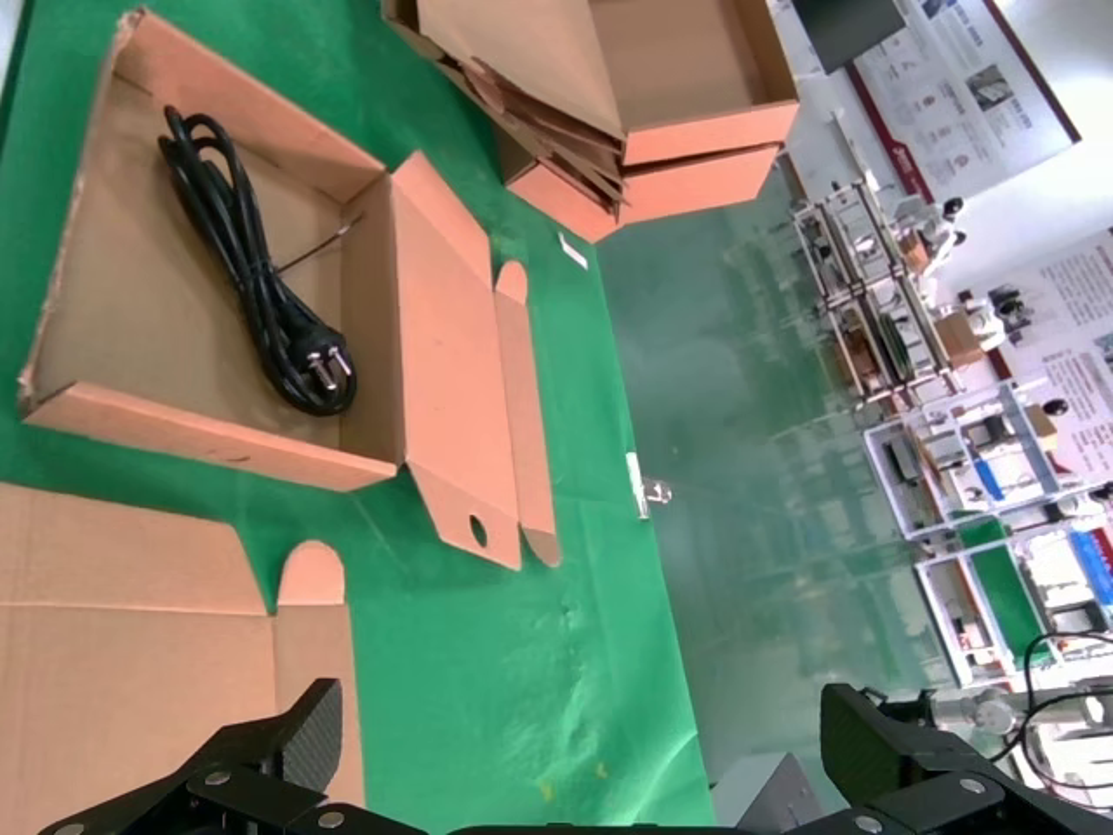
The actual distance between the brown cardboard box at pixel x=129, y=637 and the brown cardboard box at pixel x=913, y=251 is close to 527.7 cm.
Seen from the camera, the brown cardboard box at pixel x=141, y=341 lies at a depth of 36.6 cm.
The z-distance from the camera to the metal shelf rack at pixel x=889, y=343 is 455.8 cm.
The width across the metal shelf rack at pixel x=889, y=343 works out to 60.6 cm.
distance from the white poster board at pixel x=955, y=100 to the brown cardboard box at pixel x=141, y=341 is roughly 648.9 cm
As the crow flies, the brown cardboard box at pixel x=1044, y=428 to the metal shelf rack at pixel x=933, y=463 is 69.3 cm.
